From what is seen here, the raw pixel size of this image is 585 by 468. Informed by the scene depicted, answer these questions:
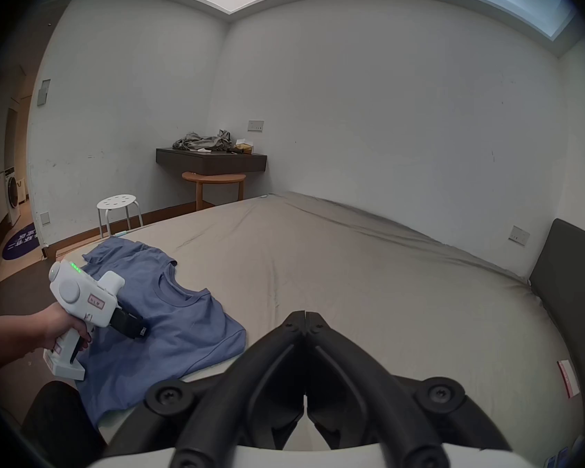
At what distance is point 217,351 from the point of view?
1.007 feet

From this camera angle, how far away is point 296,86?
1.242 metres

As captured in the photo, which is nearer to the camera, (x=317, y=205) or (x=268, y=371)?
(x=268, y=371)

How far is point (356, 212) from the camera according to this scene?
124.5 centimetres

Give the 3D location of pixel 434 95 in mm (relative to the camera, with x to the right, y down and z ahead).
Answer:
(854, -854, 789)

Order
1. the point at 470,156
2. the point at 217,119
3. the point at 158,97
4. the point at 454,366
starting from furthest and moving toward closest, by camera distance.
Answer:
the point at 217,119 > the point at 158,97 > the point at 470,156 > the point at 454,366

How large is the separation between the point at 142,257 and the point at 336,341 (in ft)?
2.066

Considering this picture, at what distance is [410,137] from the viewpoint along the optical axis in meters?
0.971

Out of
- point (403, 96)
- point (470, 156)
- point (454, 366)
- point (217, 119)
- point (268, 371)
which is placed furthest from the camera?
point (217, 119)

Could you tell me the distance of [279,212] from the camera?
104.3cm

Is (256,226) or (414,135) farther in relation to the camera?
(414,135)

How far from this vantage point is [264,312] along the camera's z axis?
0.424 metres

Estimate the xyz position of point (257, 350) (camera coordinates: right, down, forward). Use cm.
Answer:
(-1.5, 4.9, 7.4)

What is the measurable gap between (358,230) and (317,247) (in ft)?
1.094

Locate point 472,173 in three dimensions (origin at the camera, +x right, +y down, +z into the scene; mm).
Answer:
(1079, -362, 816)

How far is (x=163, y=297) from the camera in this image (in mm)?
391

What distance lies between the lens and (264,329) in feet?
1.252

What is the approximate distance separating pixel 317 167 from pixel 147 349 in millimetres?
1388

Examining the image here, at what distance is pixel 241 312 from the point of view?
1.352ft

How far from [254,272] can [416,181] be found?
3.576ft

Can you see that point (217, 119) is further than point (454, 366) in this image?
Yes

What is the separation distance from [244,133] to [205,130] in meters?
0.631

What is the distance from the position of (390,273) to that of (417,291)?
0.120 m
